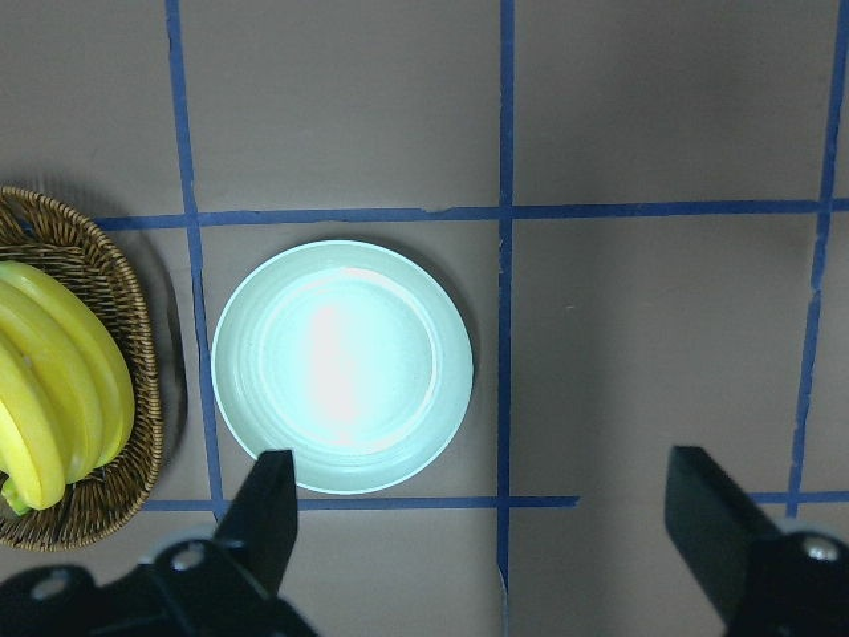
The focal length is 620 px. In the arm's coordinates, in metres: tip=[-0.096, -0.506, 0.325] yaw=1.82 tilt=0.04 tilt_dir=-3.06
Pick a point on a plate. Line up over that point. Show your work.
Plate: at (342, 351)
Spot straight below the gripper: (457, 294)
Gap right in the image ≈ -0.089 m
Gap up in the image ≈ -0.042 m
Image right, in the arm's axes = (cos(yaw), sin(yaw)) = (cos(1.82), sin(1.82)) = (-0.247, 0.969)
Image up, in the arm's axes = (-sin(yaw), cos(yaw)) = (-0.969, -0.247)
Move = gap right · image right + gap up · image up = -0.089 · (-0.247, 0.969) + (-0.042) · (-0.969, -0.247) = (0.063, -0.076) m
New position = tip + move = (-0.096, -0.506) + (0.063, -0.076) = (-0.033, -0.582) m
Length of the move = √(0.063² + (-0.076)²) = 0.099 m
Lined up before moving (within 0.02 m)? 0.099 ≥ 0.02, so no
